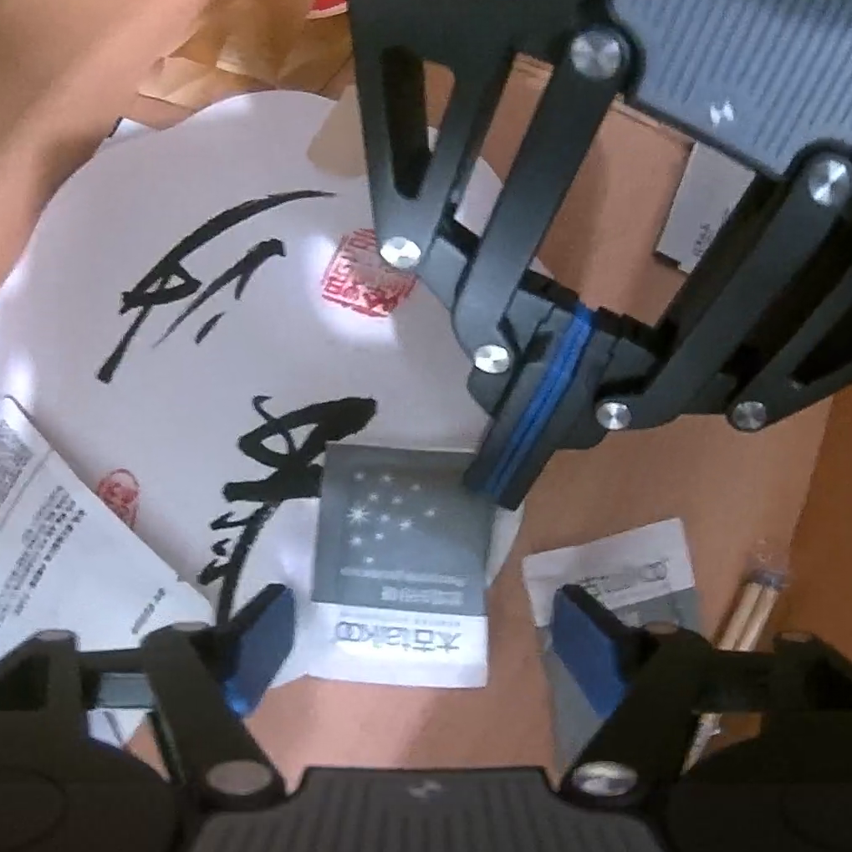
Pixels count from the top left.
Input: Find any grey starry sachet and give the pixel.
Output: (403, 553)
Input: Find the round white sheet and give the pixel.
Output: (226, 288)
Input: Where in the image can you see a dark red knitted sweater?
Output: can't see any dark red knitted sweater
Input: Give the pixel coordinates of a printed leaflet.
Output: (57, 553)
